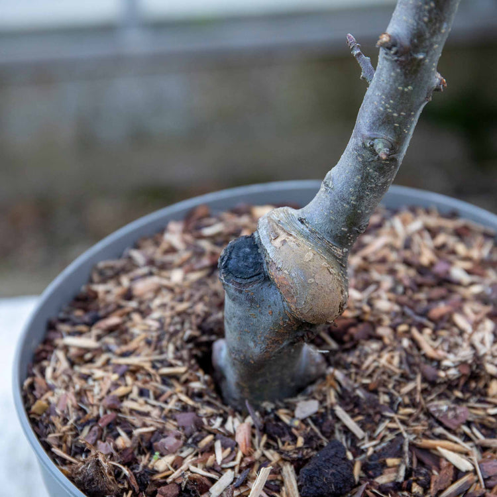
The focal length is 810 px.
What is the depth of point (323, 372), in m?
0.45
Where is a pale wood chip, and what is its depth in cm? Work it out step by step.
Position in the image: (441, 444)
Edge pixels: (414, 441), (470, 449)
Apparent size = √((470 - 414)² + (449 - 441)²) = 57 px
True size ≈ 2.9 cm
Distance = focal length · true size / apparent size = 810 · 2.9 / 57 = 41.2 cm
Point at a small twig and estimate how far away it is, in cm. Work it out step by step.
Position in the image: (360, 59)
Edge pixels: (348, 33), (371, 79)
Apparent size = √((371 - 348)² + (79 - 33)²) = 51 px
True size ≈ 2.2 cm
Distance = focal length · true size / apparent size = 810 · 2.2 / 51 = 34.9 cm
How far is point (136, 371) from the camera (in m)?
0.46
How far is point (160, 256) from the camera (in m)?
0.53
